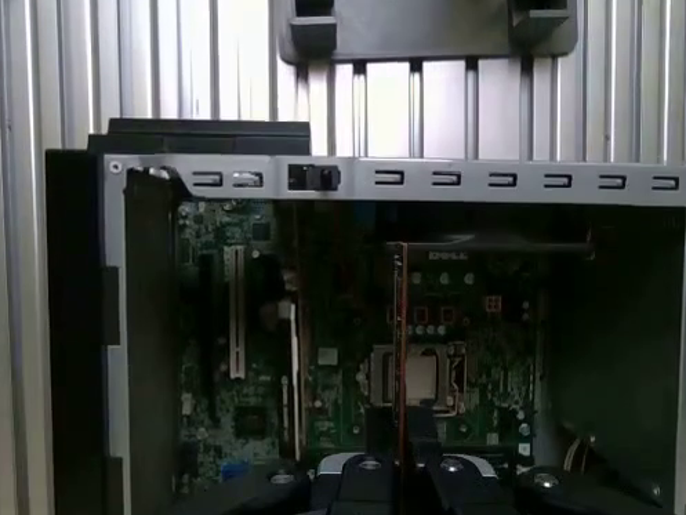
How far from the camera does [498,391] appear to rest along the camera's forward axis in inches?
14.88

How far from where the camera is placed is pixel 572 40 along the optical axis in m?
0.37

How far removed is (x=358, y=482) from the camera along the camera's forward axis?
0.350 ft

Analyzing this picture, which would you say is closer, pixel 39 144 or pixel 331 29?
pixel 331 29

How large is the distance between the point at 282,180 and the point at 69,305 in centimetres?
9.5

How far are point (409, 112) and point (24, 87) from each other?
0.849ft

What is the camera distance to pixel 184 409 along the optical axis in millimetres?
368

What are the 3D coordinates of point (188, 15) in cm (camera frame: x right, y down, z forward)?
(-10.4, -16.2, 36.6)

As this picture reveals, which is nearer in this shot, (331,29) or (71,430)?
(71,430)

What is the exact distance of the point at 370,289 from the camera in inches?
14.62

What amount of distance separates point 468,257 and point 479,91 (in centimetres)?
11.5

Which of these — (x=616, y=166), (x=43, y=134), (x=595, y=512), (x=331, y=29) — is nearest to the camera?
(x=595, y=512)

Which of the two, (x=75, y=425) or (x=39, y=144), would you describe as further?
(x=39, y=144)

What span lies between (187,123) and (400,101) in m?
0.18

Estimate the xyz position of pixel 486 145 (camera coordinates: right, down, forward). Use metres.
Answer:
(0.100, -0.078, 0.378)

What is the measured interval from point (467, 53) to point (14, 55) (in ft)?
0.99

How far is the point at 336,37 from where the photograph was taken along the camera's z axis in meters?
0.35

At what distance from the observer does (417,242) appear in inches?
9.03

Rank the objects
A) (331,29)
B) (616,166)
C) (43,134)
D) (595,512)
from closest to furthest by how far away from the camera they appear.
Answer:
(595,512) < (616,166) < (331,29) < (43,134)

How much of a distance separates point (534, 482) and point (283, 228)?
27.9cm

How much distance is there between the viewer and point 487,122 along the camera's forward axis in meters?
0.38

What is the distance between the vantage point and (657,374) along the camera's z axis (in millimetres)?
251

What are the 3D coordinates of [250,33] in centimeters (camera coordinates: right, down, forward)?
(-6.2, -15.1, 36.9)
